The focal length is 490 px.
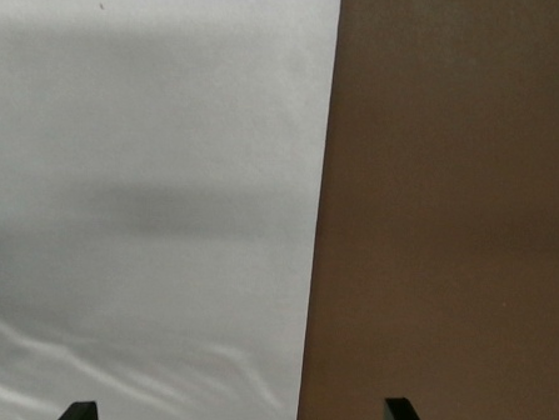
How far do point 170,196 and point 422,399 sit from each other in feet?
0.864

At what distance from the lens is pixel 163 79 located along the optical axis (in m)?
0.324

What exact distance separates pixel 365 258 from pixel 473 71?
14.6 centimetres

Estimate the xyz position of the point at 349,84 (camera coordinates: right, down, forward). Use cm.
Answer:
(4.6, -8.2, 32.0)

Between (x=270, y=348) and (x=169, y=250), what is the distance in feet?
0.372

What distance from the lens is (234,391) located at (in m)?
0.402

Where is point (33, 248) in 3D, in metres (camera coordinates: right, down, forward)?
(-0.189, 0.029, 0.367)

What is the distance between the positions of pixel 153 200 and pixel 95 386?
18.1cm

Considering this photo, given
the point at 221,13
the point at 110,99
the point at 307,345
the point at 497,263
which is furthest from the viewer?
the point at 307,345

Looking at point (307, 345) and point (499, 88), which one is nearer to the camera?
point (499, 88)

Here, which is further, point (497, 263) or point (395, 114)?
point (497, 263)

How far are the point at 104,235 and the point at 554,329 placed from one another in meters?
0.353

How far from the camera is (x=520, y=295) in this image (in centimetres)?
36.3

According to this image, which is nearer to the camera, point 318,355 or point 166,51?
point 166,51

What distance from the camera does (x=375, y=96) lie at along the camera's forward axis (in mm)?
322

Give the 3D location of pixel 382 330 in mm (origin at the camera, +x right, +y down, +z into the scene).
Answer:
(81, 95, 378)

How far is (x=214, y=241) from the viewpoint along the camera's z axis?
0.360m

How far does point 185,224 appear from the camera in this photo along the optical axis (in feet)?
1.170

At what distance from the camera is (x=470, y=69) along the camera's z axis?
0.314 meters

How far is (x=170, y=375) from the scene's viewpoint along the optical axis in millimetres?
400

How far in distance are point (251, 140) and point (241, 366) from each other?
187 mm

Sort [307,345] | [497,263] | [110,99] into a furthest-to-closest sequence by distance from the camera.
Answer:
[307,345] → [497,263] → [110,99]

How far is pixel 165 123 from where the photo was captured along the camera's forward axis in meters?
0.333
